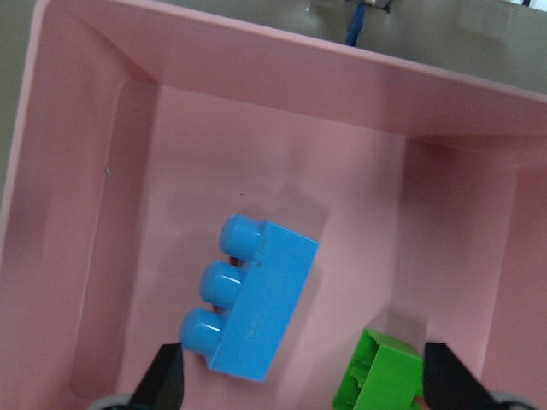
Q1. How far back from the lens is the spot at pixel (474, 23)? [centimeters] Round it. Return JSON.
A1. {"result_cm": 30}

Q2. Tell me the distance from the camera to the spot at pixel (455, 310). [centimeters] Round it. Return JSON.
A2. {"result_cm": 31}

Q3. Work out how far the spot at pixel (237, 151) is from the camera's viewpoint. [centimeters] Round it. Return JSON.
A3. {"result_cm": 28}

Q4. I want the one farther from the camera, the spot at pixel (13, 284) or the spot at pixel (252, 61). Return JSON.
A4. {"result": "spot at pixel (252, 61)"}

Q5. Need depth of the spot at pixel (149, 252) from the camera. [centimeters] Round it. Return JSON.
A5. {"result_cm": 28}

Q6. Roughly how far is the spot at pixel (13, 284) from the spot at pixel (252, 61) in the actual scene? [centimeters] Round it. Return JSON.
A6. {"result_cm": 16}

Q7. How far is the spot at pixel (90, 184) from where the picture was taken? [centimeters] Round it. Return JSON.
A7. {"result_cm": 25}

